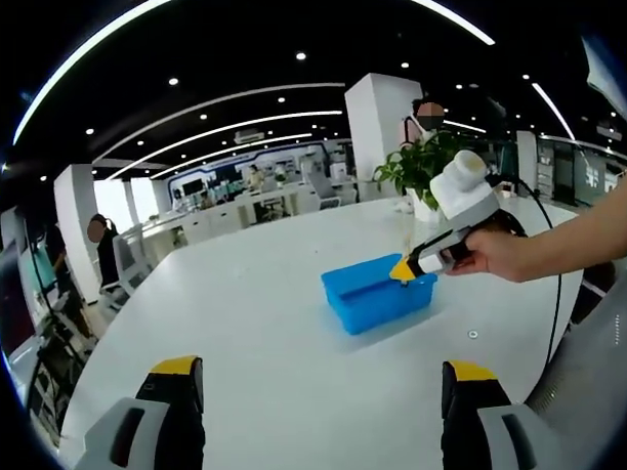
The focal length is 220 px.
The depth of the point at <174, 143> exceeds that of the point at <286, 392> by 348 centimeters.
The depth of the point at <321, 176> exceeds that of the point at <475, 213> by 268 centimeters.
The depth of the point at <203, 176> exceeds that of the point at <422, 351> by 448 centimeters.
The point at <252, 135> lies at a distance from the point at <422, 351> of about 554 centimeters.
